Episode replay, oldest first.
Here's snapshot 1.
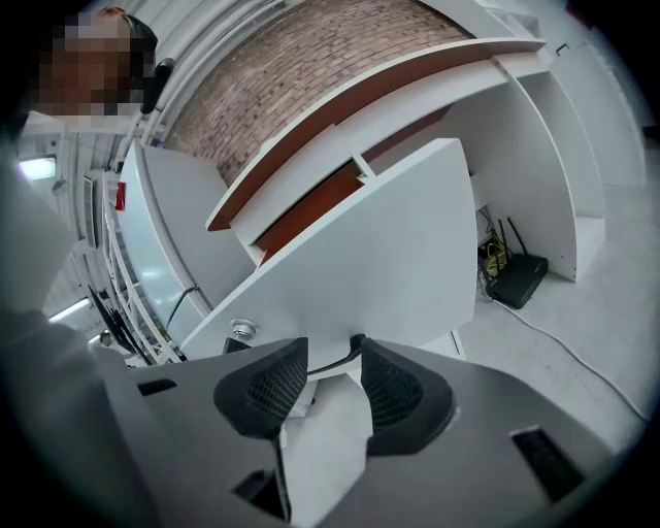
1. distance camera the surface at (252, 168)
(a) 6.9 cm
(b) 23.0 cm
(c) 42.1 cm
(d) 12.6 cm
b
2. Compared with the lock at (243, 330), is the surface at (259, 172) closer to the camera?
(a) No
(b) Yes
a
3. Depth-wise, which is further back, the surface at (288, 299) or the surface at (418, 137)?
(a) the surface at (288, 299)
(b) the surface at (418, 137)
b
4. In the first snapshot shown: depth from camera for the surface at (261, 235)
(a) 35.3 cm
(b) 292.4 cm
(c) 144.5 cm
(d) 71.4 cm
a
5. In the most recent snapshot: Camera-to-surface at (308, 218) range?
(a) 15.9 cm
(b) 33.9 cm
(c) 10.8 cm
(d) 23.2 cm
b
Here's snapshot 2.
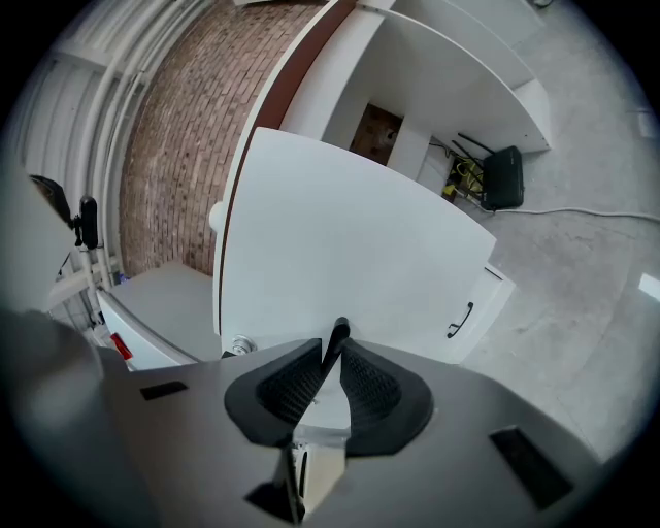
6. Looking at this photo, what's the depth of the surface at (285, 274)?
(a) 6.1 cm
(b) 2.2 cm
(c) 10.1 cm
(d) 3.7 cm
c
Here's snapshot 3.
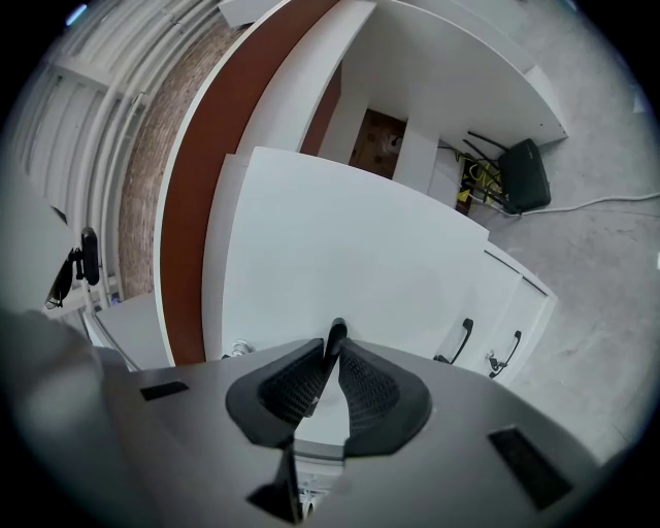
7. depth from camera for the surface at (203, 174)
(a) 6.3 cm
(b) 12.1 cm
b
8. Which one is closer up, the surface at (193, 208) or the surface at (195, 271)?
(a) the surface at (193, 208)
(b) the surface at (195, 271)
a
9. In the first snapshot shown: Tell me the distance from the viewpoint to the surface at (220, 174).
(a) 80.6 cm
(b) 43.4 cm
a
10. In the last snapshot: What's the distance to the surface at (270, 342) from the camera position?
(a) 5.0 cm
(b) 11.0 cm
b
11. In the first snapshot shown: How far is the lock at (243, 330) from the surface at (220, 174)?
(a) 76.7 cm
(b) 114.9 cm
b
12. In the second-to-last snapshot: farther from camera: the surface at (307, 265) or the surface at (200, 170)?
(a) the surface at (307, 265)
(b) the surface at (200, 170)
b
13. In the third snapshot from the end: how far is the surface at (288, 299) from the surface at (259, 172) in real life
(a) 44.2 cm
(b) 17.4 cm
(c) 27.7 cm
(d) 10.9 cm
c
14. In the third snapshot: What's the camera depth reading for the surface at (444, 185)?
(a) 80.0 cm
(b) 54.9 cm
b
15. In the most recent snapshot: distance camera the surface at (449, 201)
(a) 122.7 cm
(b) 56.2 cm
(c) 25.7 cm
b
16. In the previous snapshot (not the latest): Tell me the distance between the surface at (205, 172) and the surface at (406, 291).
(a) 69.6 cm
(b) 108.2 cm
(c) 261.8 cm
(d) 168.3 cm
b
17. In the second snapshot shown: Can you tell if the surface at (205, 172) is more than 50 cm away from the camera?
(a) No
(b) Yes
b
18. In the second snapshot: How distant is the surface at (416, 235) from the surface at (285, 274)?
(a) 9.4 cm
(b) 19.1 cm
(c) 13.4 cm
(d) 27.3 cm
a
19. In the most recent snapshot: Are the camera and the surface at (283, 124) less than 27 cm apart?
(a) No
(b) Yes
b
